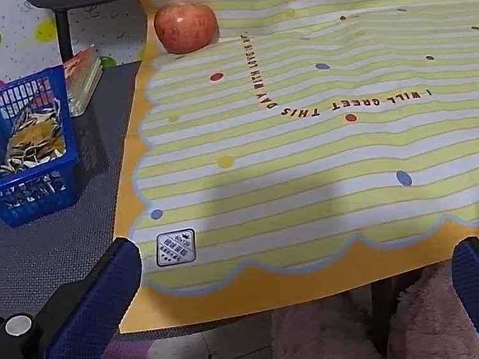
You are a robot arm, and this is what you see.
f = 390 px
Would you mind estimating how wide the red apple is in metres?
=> 0.082 m
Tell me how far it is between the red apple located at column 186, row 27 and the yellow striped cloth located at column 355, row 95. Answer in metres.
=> 0.234 m
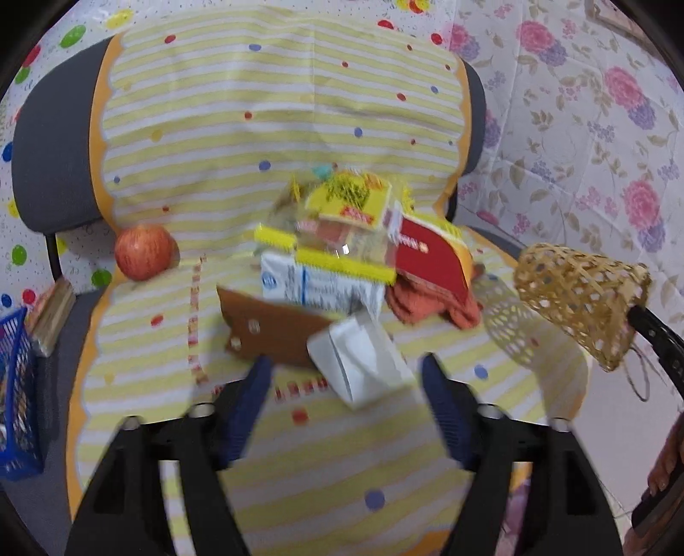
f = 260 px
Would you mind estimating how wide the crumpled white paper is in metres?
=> 0.054 m
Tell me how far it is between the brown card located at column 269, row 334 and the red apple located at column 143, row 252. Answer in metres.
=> 0.198 m
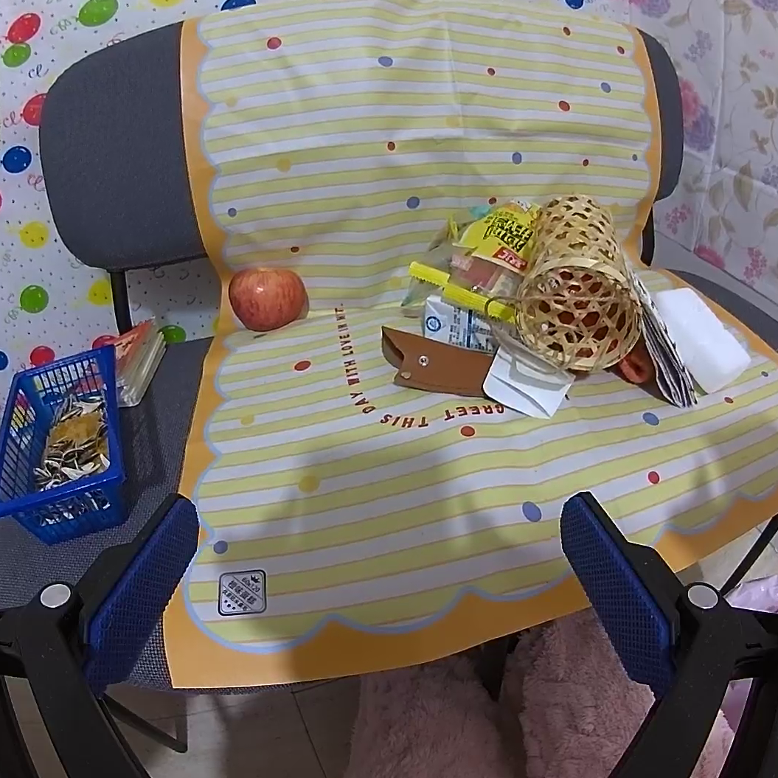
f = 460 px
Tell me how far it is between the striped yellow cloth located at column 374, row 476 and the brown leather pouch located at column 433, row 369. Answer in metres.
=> 0.100 m
